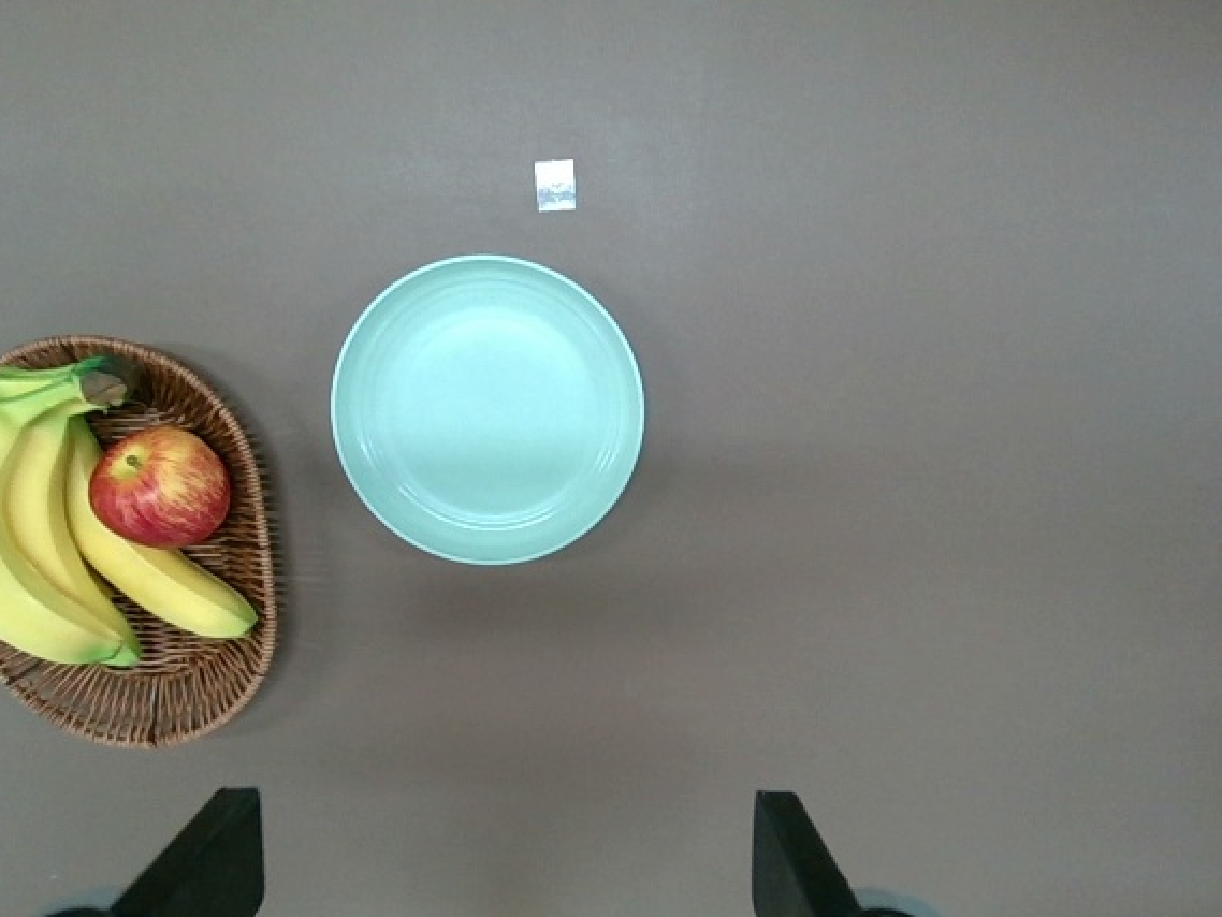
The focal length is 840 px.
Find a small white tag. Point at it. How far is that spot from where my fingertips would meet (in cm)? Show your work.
Where the fingertips would meet: at (510, 809), depth ≈ 16.4 cm
Small white tag: at (557, 185), depth ≈ 51.6 cm
Ahead = object depth - fingertip depth = 51.6 - 16.4 = 35.2 cm
Right of the fingertips ≈ 0.7 cm
Down from the fingertips ≈ -25.4 cm
Distance = sqrt(ahead^2 + right^2 + down^2) = sqrt(35.2^2 + 0.7^2 + (-25.4)^2) = 43.4 cm
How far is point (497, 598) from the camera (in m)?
0.581
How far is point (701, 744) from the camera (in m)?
0.607
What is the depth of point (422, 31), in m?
0.496
